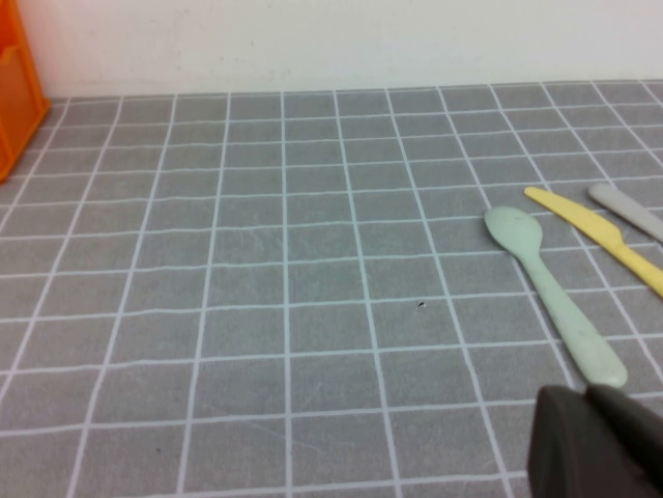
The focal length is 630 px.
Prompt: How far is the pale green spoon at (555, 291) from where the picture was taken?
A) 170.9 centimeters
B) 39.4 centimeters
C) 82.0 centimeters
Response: B

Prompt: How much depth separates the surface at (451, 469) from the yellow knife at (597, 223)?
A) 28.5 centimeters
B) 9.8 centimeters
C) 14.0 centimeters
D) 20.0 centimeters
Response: C

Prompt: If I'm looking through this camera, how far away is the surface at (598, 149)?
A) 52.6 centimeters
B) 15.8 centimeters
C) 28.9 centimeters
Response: A

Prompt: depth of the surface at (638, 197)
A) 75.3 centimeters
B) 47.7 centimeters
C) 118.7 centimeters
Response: B

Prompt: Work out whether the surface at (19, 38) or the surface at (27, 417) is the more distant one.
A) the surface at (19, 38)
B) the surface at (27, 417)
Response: A

